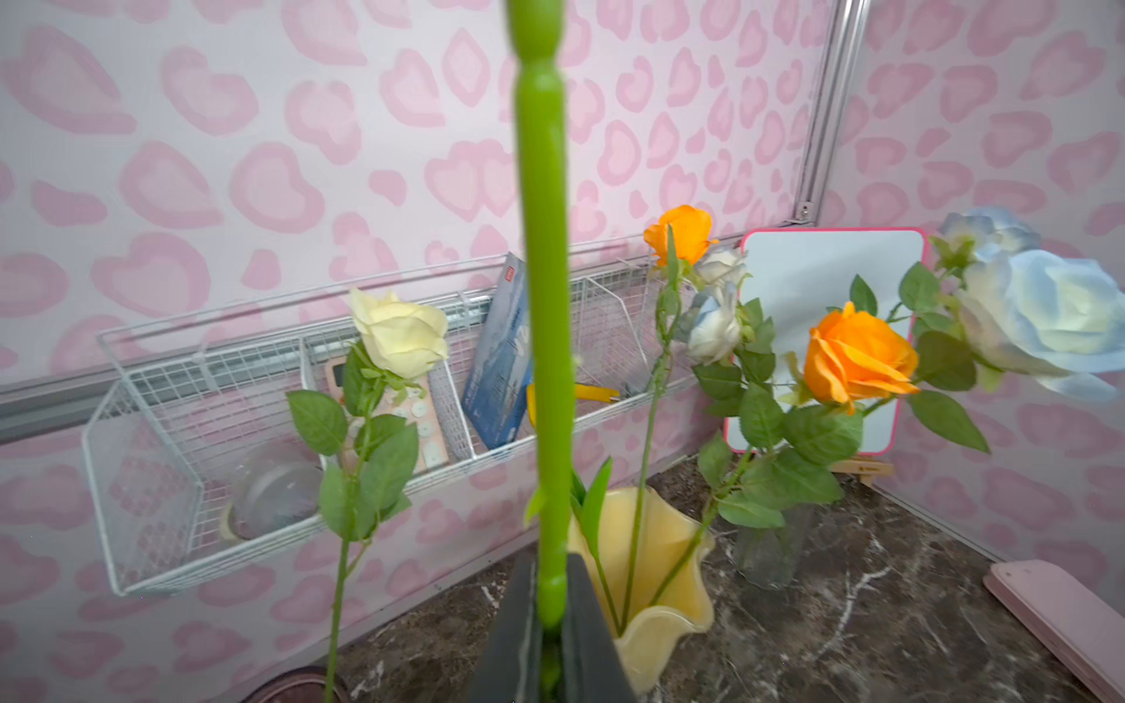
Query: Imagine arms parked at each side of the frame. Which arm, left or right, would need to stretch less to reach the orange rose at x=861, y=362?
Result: right
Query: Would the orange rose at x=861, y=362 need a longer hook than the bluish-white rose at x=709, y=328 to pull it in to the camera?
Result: no
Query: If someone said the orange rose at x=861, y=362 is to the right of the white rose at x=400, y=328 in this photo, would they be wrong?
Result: no
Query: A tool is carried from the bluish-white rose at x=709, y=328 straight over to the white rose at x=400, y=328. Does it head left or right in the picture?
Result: left
